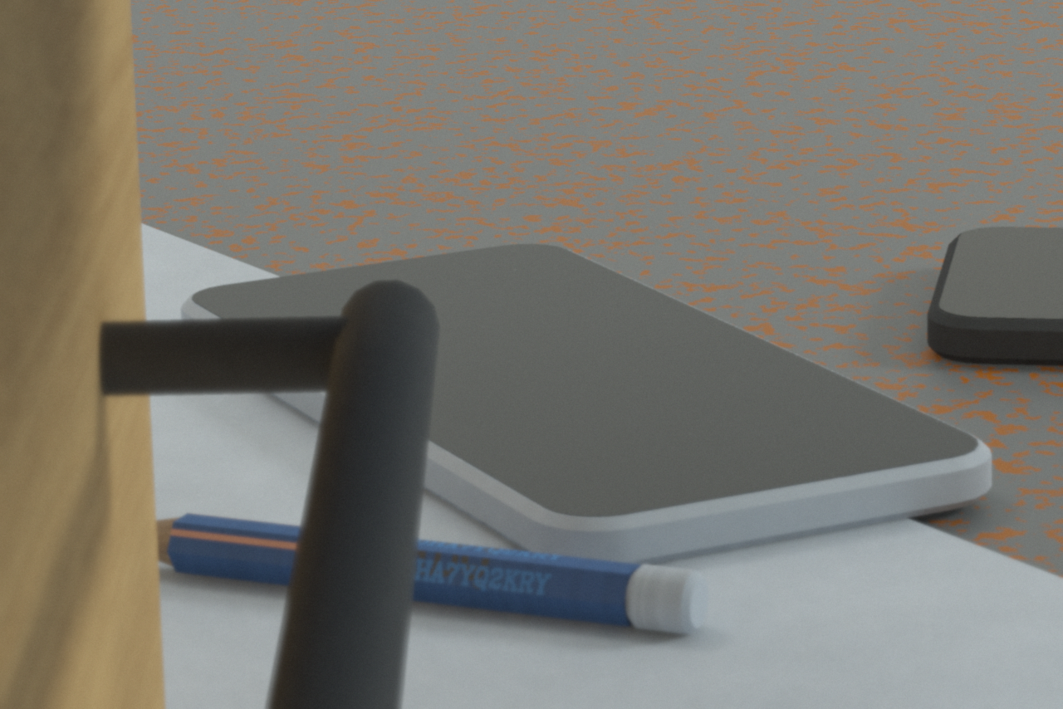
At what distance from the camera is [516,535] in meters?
0.61

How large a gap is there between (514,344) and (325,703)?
0.37 meters

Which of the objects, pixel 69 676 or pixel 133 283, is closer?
pixel 69 676

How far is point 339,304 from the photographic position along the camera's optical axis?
28.33 inches

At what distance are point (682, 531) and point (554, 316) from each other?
11.2 cm

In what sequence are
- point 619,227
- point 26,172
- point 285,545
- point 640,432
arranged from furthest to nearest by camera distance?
point 619,227
point 640,432
point 285,545
point 26,172

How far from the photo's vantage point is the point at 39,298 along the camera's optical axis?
387mm

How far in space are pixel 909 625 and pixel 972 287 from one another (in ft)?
0.53

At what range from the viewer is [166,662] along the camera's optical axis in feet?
1.86

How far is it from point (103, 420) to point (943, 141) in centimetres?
46.4

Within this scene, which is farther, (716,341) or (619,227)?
(619,227)

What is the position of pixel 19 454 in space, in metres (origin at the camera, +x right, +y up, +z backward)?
(-0.046, -0.009, -0.370)

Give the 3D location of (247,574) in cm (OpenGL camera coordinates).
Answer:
(-4.1, -3.2, -59.7)

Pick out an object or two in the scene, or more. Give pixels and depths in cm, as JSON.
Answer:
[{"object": "pencil", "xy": [458, 574], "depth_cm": 58.2}]

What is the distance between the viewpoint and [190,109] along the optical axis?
92.9 cm

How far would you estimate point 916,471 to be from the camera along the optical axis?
0.62 metres

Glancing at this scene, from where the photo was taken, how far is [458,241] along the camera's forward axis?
803 mm

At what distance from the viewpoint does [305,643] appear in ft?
1.09
